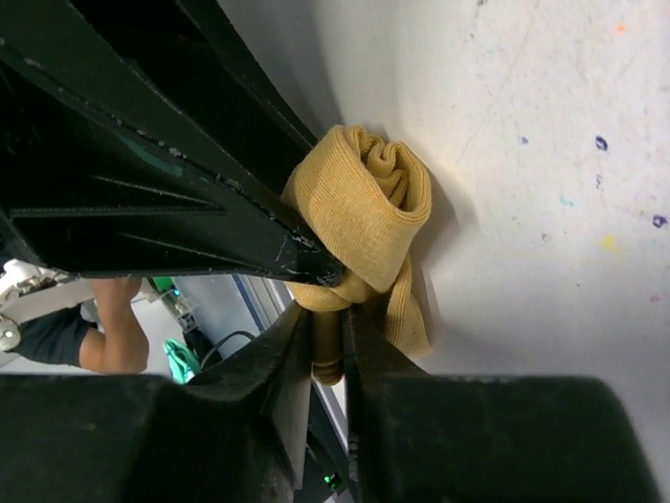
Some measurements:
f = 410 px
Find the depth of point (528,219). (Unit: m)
0.082 m from the camera.

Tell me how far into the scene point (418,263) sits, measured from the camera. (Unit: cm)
It's about 11.9 cm away.

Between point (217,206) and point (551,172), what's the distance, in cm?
It comes to 7.1 cm.

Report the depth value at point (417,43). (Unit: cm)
I'd estimate 8.3 cm.

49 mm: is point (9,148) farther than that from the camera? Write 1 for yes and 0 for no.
1

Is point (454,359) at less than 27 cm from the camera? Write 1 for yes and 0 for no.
1

